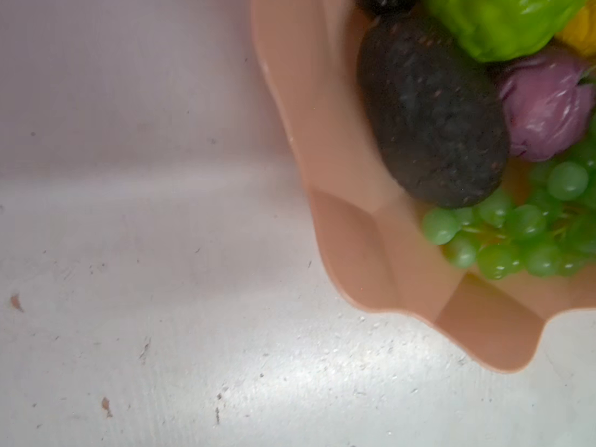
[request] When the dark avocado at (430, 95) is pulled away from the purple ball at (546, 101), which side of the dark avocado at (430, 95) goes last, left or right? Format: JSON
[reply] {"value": "right"}
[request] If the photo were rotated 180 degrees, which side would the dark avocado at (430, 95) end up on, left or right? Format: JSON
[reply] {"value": "left"}
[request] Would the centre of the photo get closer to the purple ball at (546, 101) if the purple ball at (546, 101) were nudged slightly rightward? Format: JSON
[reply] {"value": "no"}
